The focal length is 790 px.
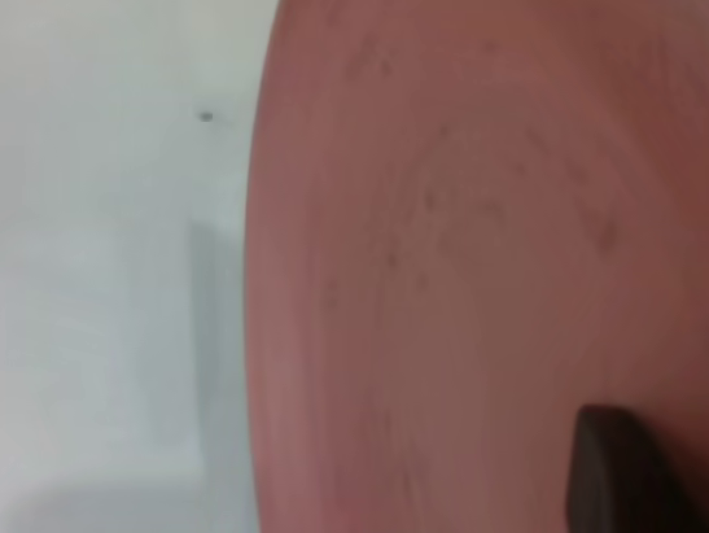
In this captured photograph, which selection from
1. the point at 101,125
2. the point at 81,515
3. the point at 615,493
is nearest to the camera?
the point at 615,493

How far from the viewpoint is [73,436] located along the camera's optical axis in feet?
1.033

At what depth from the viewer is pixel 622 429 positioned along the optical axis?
115mm

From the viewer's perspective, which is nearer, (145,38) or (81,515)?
(81,515)

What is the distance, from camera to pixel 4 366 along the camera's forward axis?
0.312 metres

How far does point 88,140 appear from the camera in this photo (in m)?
0.344

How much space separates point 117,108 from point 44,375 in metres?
0.121

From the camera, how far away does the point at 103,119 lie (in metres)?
0.348

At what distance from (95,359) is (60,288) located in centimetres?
3.3

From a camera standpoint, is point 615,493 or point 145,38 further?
point 145,38

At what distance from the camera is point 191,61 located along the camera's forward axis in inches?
14.54

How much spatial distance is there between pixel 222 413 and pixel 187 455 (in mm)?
22

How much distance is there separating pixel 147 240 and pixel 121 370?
5.7 centimetres

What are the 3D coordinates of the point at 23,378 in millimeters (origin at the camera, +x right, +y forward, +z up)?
(-131, 313, -44)

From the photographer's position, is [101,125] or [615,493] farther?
[101,125]

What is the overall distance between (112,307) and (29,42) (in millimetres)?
122

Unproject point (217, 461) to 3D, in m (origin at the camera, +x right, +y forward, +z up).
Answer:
(-0.058, 0.332, -0.082)

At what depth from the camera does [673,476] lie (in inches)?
4.14

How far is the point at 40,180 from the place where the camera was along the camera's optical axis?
0.333 metres

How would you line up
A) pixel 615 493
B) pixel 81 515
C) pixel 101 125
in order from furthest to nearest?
pixel 101 125
pixel 81 515
pixel 615 493

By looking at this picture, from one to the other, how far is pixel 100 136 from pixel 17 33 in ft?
0.185

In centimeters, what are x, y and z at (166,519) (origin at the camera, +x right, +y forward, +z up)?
(-7.6, 32.0, -10.3)

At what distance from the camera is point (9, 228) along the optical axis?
1.063 feet
